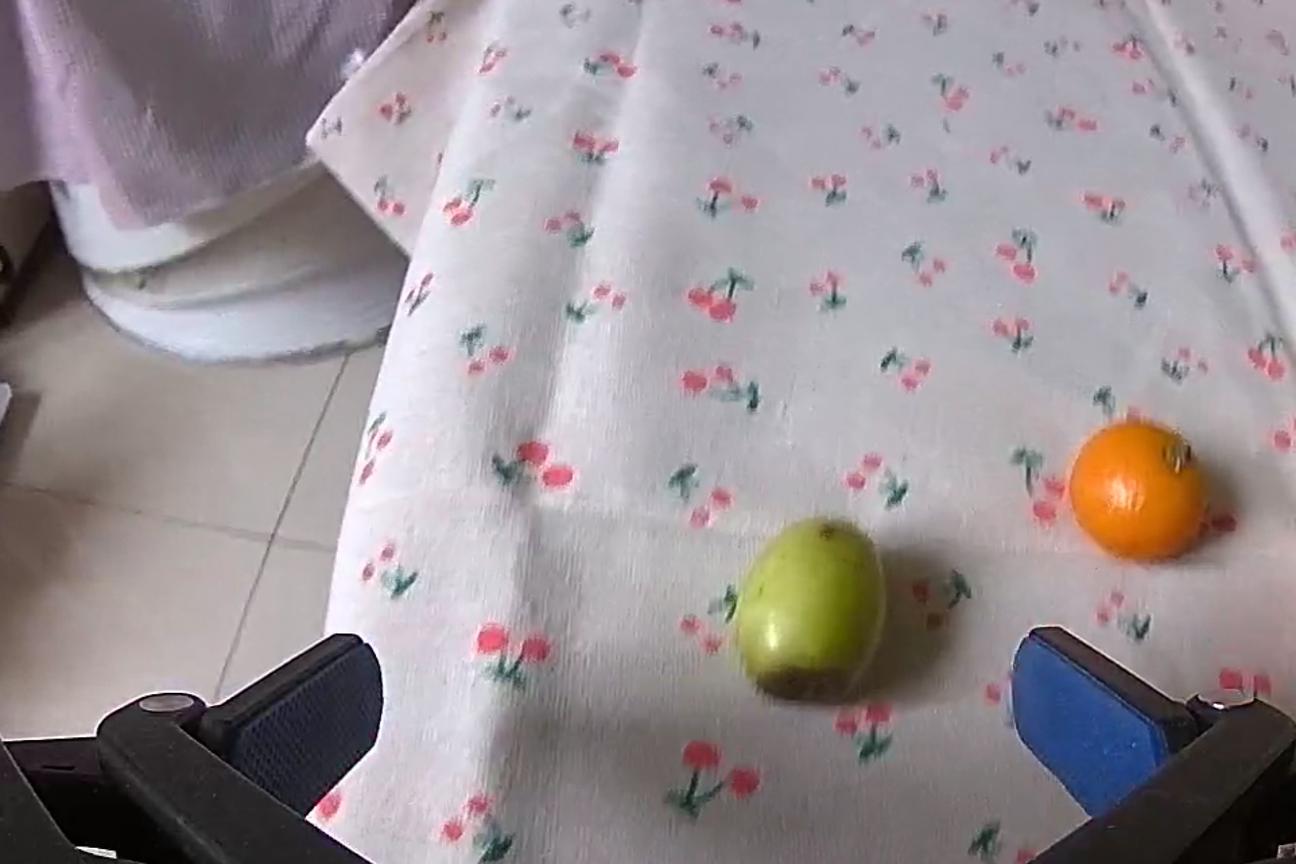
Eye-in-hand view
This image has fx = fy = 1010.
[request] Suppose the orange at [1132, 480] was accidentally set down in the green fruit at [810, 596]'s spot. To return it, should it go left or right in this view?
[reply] right
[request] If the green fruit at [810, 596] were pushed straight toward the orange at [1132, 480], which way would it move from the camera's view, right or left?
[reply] right
